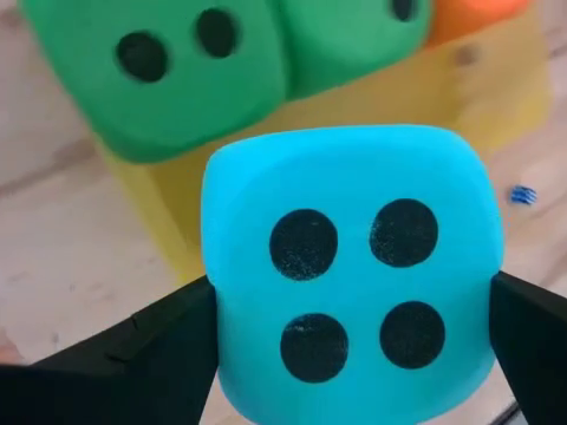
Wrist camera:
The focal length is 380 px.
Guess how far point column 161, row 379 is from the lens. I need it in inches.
2.8
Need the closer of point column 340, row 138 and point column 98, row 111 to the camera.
point column 340, row 138
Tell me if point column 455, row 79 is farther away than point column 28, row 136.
Yes.
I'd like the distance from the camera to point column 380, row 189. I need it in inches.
3.6
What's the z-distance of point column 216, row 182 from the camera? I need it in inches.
3.8
